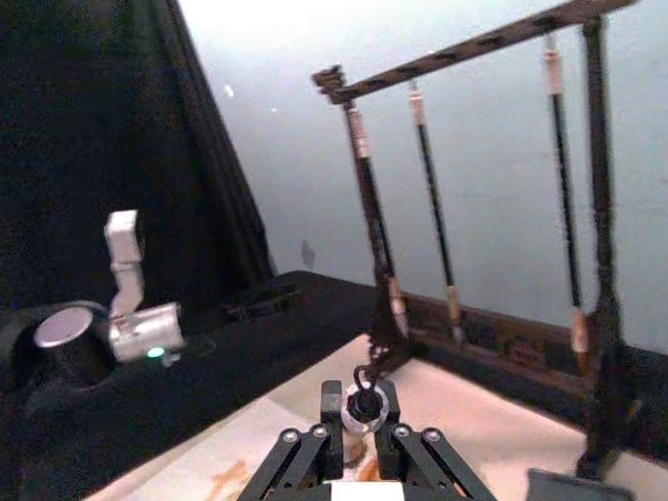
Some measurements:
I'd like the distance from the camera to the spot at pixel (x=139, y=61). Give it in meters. 1.04 m
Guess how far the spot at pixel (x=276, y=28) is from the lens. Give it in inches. 32 in
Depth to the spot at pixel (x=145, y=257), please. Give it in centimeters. 106 cm
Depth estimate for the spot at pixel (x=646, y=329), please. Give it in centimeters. 47 cm
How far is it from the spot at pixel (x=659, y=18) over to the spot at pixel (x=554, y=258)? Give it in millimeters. 260 mm
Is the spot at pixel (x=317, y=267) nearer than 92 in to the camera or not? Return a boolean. true
